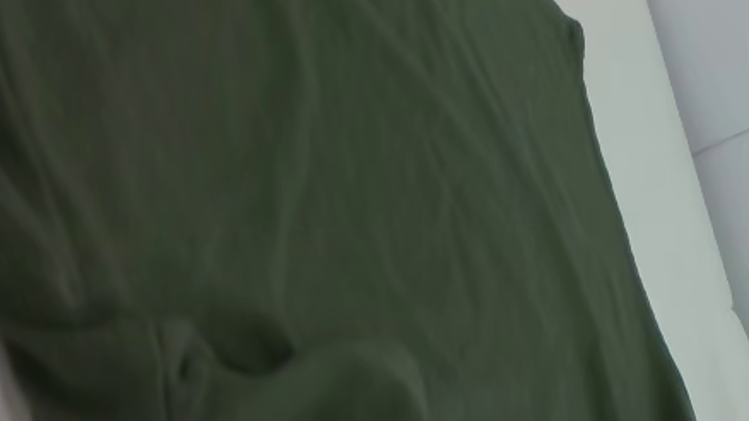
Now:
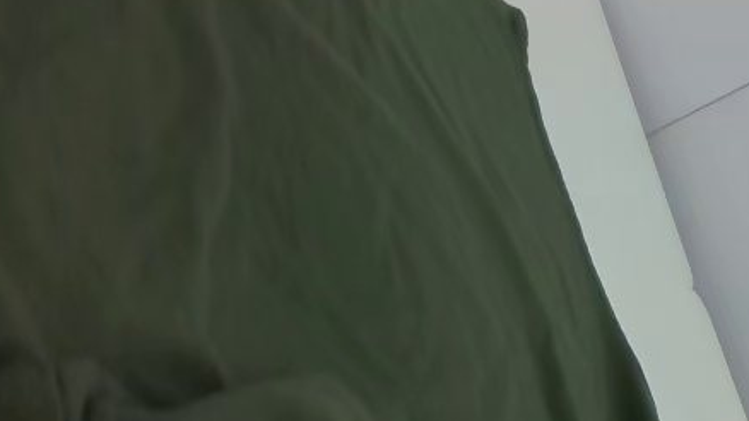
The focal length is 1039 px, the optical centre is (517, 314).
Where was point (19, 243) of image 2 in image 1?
[120, 206]
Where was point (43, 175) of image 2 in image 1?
[142, 143]
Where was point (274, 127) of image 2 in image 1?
[349, 116]
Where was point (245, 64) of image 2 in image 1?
[325, 53]
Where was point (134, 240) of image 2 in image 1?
[221, 213]
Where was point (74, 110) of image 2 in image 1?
[171, 84]
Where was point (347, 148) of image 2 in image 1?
[415, 142]
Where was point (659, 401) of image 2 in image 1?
[697, 416]
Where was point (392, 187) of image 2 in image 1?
[455, 184]
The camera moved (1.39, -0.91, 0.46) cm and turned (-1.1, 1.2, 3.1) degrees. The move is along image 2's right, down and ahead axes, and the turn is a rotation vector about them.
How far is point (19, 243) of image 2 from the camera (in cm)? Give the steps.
Same point in image 1: (120, 206)
Lens distortion: small
With the camera's turn undone = (120, 206) rotated by (1.1, -1.2, -3.1) degrees = (88, 207)
Shift in x = 88 - 19 = 69 px
Pixels from centre = 88 - 517 = -429 px
Depth = (focal length * move right - pixels from centre * move ahead) / shift = (1039 * 1.39 - (-429) * 0.46) / 69 = (1444.21 - (-197.34)) / 69 = 1641.55 / 69 = 23.8 cm
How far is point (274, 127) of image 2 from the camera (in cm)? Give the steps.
Same point in image 1: (349, 116)
Lens distortion: small
With the camera's turn undone = (349, 116) rotated by (1.1, -1.2, -3.1) degrees = (315, 105)
Shift in x = 315 - 274 = 41 px
Pixels from centre = 315 - 517 = -202 px
Depth = (focal length * move right - pixels from centre * move ahead) / shift = (1039 * 1.39 - (-202) * 0.46) / 41 = (1444.21 - (-92.92)) / 41 = 1537.13 / 41 = 37.5 cm
